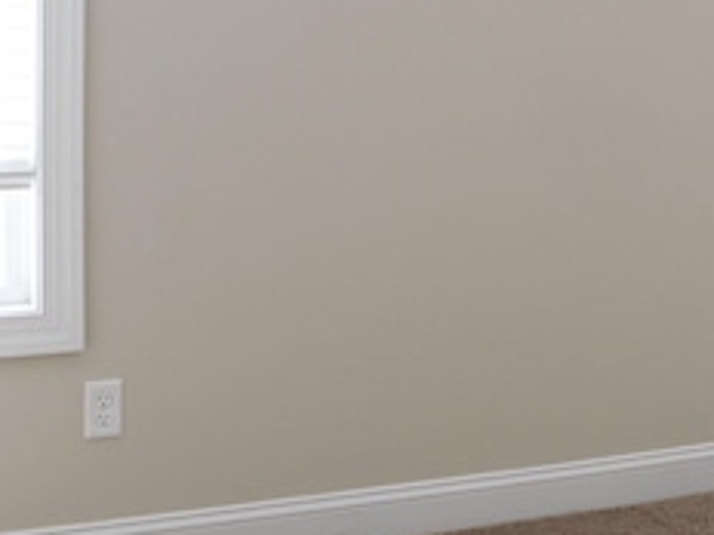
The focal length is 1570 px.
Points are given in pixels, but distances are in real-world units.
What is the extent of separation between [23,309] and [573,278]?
131 cm

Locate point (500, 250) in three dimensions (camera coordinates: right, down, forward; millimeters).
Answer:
(346, -40, 3811)

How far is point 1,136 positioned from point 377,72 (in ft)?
2.70

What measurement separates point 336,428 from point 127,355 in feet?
1.73

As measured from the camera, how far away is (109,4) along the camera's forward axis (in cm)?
338

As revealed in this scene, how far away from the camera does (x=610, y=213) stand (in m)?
3.91

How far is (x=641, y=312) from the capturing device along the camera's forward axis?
13.1 feet

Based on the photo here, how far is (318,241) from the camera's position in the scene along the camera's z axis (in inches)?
143

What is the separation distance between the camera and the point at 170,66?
3.45 meters

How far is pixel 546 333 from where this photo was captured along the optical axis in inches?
154

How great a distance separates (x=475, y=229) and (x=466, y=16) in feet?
1.68

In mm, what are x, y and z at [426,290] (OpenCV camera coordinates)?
(166, 54, 3757)

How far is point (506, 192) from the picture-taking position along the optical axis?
3788mm

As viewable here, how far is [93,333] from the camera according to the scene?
3.50 m

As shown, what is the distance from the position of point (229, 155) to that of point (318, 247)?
0.99 feet

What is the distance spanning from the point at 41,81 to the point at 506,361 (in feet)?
4.24

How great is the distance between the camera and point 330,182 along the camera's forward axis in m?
3.63

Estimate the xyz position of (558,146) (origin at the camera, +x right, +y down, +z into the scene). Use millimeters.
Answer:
(492, -296, 3821)
